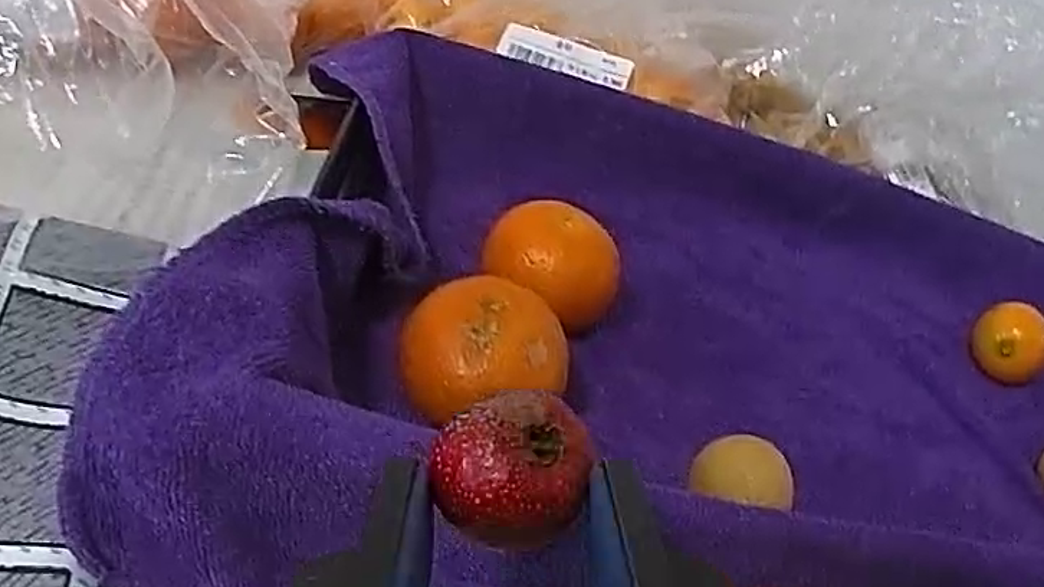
Operator: Slicing the image top to bottom at a point between the small dark red fruit at (508, 471) and the pale yellow fruit at (748, 471), would the small dark red fruit at (508, 471) be in the right or left half?
(a) right
(b) left
Robot: b
Operator: To bring the small dark red fruit at (508, 471) into the middle of the view after focusing on the pale yellow fruit at (748, 471), should I tell the operator to pan left or right?
(a) left
(b) right
Robot: a
